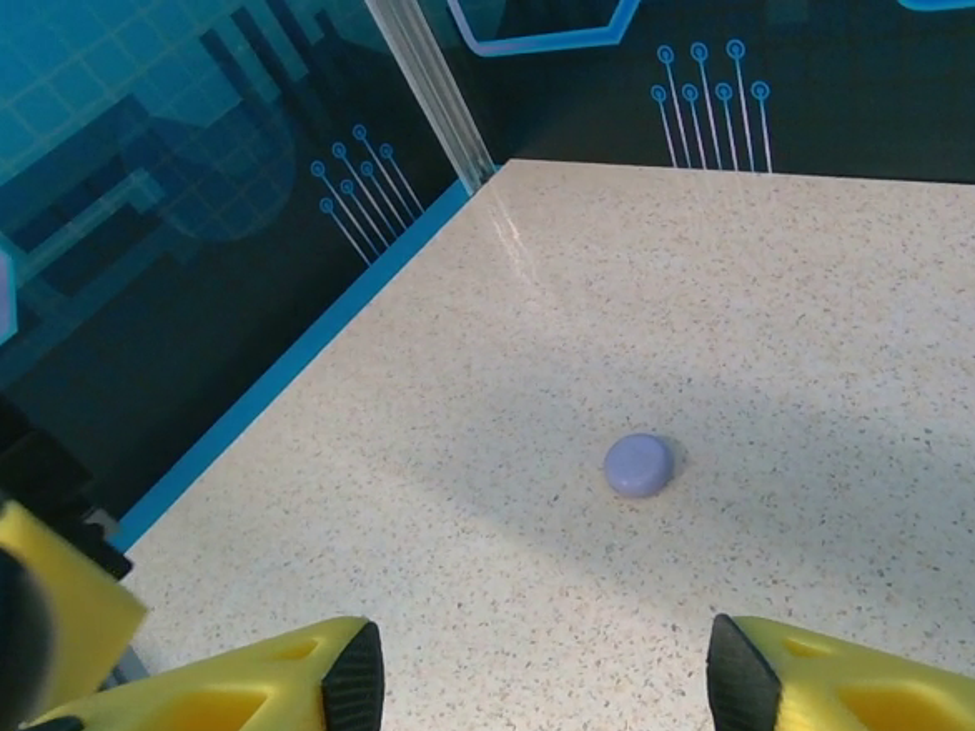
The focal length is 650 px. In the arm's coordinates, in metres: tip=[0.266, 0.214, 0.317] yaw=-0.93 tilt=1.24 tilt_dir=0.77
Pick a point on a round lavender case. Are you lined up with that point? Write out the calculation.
Round lavender case: pixel (641, 465)
Spot straight below the gripper: below the picture
Offset right in the picture: about -0.031 m
Offset up in the picture: about 0.250 m
Picture right, in the arm's axes = (cos(yaw), sin(yaw)) = (cos(-0.93), sin(-0.93)) = (0.598, -0.802)
Picture up, in the arm's axes = (-sin(yaw), cos(yaw)) = (0.802, 0.598)
Move = offset right * picture right + offset up * picture up = -0.031 * (0.598, -0.802) + 0.250 * (0.802, 0.598) = (0.182, 0.174) m
New position = tip + move = (0.266, 0.214) + (0.182, 0.174) = (0.448, 0.388) m
Distance to move = sqrt(0.182^2 + 0.174^2) = 0.252 m
Lined up (within 0.02 m)? 0.252 >= 0.02, so no
